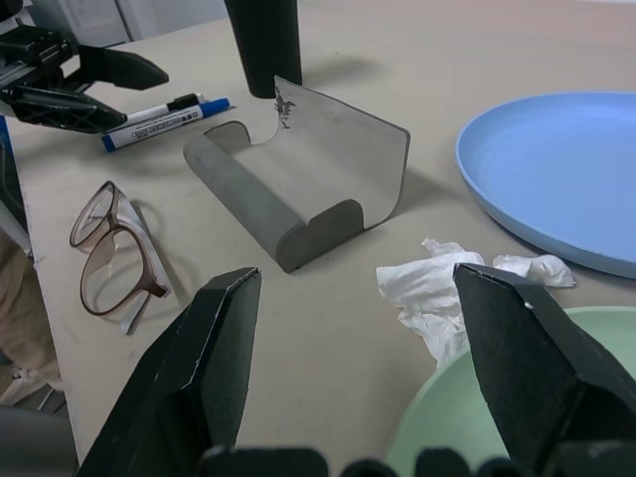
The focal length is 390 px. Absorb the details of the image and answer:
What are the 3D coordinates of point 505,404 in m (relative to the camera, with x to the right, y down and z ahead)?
(0.039, 0.033, 0.077)

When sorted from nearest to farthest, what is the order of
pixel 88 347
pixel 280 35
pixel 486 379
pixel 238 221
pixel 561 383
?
pixel 561 383
pixel 486 379
pixel 88 347
pixel 238 221
pixel 280 35

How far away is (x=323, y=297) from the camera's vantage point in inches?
7.78

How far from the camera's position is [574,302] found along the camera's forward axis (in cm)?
17.6

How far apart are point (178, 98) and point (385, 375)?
369 millimetres

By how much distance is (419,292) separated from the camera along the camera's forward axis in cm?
16.5

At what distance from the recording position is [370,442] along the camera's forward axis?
141mm

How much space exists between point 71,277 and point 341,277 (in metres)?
0.162

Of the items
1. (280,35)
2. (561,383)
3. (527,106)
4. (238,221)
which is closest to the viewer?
(561,383)

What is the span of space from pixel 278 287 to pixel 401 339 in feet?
0.227

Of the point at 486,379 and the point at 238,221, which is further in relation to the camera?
the point at 238,221

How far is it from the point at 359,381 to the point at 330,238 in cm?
8.3

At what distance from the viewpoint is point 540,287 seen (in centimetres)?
7.6

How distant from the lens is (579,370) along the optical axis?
61mm

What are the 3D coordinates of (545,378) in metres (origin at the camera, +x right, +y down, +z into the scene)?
(0.040, 0.023, 0.066)

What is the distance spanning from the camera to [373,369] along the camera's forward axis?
164 millimetres

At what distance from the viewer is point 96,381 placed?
17.6cm

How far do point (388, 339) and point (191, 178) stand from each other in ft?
0.670

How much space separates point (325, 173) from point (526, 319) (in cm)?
22.3

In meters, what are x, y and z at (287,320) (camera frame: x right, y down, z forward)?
(-0.012, 0.039, 0.189)

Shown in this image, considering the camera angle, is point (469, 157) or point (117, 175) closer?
point (469, 157)

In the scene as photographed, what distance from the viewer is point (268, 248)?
0.209 meters
